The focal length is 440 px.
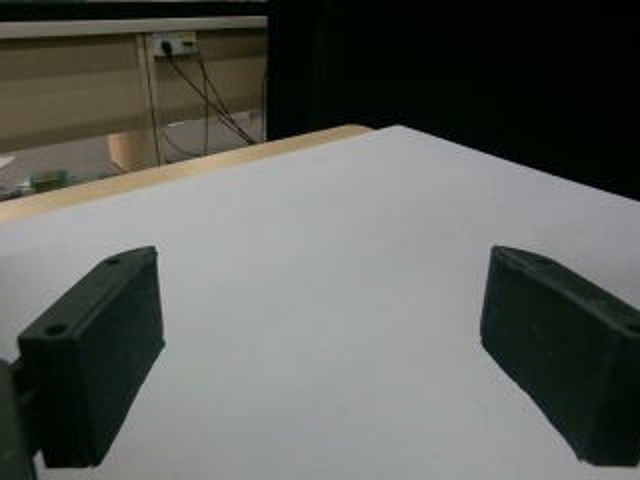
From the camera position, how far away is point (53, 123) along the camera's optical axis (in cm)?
147.1

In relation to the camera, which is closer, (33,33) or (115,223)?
(115,223)

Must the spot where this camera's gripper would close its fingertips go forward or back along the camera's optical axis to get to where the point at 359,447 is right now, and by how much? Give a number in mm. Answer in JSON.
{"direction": "forward", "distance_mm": 112}

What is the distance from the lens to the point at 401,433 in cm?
23.5

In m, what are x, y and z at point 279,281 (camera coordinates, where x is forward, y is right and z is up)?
(0.342, -0.033, -0.032)

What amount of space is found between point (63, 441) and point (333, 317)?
0.821ft

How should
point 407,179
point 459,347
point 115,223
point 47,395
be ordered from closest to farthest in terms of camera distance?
1. point 47,395
2. point 459,347
3. point 115,223
4. point 407,179

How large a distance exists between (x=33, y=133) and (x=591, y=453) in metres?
1.775

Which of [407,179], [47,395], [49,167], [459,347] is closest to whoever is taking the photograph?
[47,395]

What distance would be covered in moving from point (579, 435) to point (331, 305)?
248 millimetres

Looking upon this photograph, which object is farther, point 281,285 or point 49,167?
point 49,167

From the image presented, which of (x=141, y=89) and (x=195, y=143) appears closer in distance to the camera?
(x=141, y=89)

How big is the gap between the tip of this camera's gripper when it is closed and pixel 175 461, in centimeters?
15.8

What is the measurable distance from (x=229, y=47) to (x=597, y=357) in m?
1.899

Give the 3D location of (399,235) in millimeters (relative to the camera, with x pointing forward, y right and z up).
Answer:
(417, 74, 5)

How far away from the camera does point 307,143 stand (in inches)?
26.87

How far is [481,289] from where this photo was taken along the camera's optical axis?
13.91 inches

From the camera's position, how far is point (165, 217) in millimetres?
416

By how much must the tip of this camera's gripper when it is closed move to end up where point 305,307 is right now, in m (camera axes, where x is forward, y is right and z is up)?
(0.204, -0.013, -0.041)

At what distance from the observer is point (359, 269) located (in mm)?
365

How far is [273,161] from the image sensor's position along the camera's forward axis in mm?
560

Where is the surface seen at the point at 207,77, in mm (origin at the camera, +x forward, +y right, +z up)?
(1742, -464, 667)

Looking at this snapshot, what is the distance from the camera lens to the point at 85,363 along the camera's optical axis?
2.56 inches

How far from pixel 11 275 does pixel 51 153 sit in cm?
226.8

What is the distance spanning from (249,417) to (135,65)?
64.88 inches

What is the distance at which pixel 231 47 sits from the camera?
5.738 feet

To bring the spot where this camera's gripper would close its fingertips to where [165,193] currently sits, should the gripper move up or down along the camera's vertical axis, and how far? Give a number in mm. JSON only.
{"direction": "up", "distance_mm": 59}
